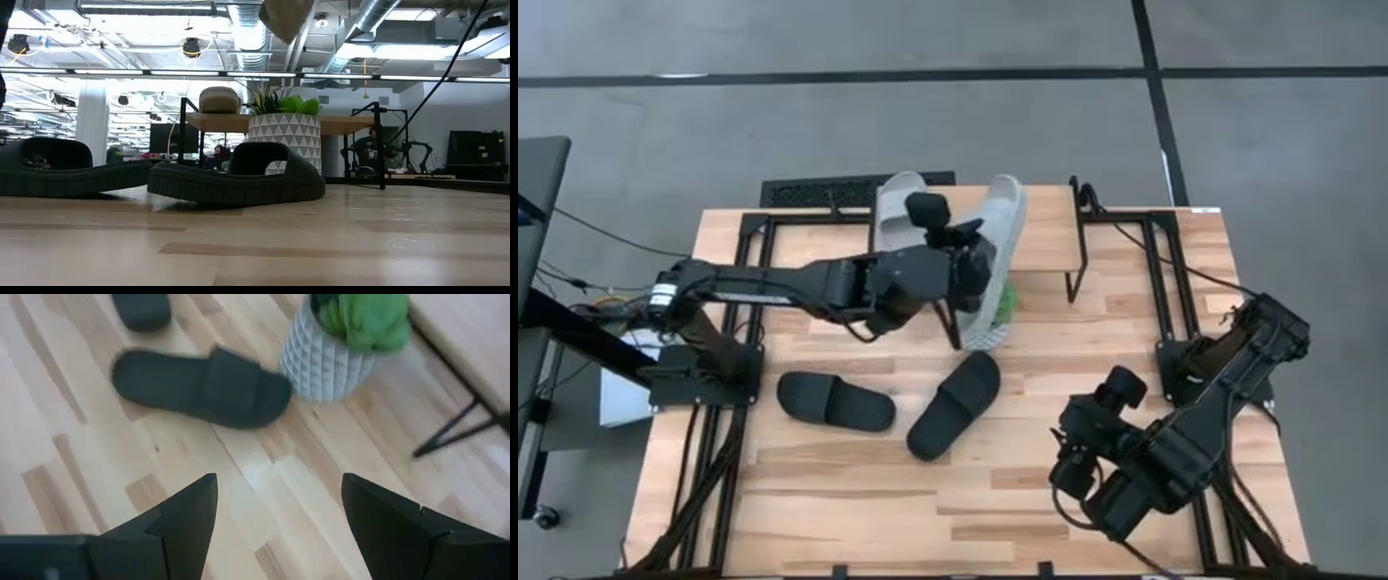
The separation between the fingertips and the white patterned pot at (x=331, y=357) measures 23.9 centimetres.
